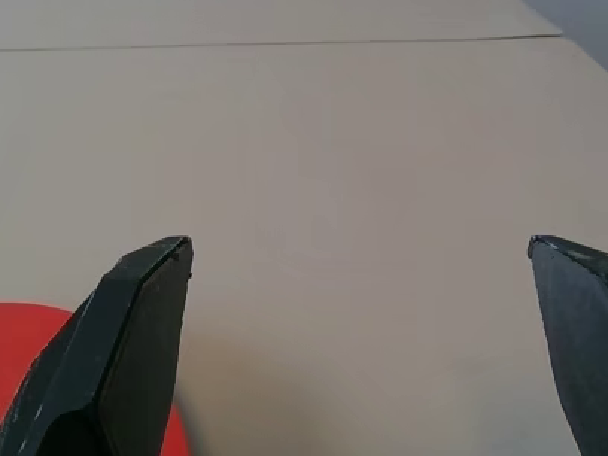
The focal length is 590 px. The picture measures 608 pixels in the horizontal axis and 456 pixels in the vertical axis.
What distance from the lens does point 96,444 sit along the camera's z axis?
0.077 m

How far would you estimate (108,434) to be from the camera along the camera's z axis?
0.077 meters

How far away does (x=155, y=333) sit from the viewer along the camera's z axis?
97 millimetres

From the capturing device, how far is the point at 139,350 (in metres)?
0.089

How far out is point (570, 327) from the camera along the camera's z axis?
0.345ft

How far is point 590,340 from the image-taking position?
0.318ft

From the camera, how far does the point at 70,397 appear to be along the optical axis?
0.242 ft
